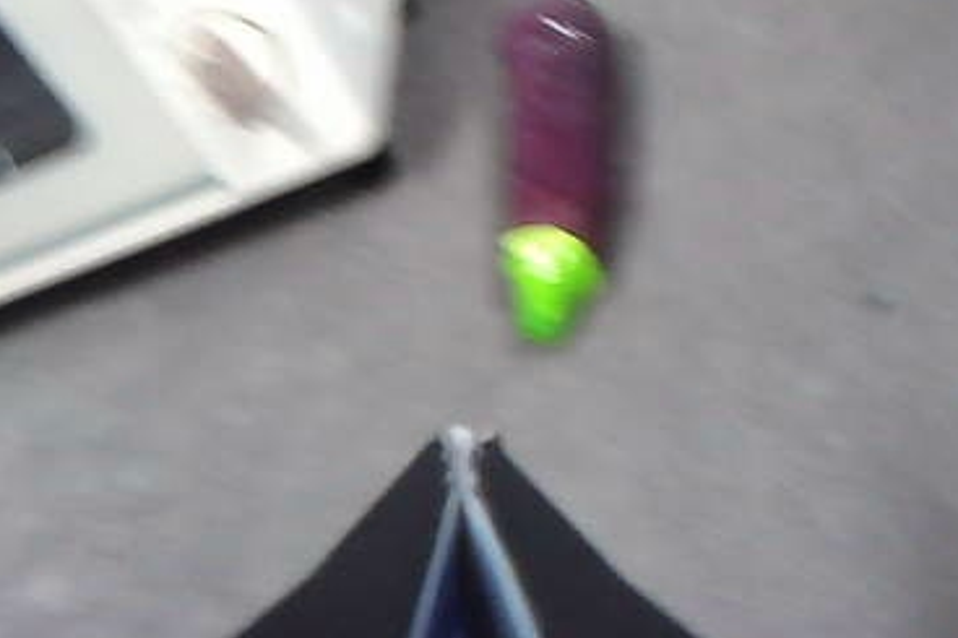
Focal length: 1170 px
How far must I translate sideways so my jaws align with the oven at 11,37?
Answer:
Just about 16.1 cm to the left.
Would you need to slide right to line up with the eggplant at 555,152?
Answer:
Yes
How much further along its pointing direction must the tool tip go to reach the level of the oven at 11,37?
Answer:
Approx. 29.7 cm.
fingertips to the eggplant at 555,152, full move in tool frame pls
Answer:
It's 2.8 cm to the right, 3.8 cm down and 24.6 cm forward.
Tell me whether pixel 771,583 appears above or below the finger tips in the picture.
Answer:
Pixel 771,583 appears below the finger tips in the picture.
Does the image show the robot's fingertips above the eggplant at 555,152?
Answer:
No.
